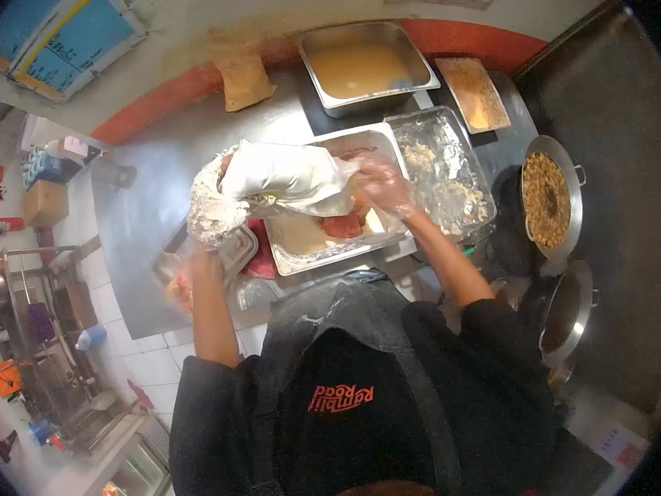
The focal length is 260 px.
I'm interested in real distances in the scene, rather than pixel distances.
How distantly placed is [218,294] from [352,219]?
36.0cm

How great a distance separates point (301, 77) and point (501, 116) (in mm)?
831

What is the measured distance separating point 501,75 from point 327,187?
1.233 m

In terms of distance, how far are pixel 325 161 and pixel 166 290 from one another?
550 mm

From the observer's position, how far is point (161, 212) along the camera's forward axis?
631 mm

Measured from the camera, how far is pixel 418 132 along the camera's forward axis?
2.196 ft

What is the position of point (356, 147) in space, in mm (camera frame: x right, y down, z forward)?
(69, -259, 619)

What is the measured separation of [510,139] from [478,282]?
100.0cm

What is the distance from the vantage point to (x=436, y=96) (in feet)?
2.619

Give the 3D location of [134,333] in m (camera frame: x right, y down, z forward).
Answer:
(-0.637, 0.287, 0.618)

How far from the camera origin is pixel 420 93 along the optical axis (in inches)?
25.67

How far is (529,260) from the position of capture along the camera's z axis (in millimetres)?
912

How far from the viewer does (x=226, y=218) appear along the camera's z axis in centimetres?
31.5

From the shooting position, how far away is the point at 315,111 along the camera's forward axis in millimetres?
641

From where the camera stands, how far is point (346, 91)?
618 mm

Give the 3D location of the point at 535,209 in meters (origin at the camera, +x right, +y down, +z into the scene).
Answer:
(0.779, -0.137, 0.725)

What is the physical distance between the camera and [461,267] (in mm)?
375

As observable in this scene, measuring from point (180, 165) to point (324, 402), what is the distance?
28.85 inches
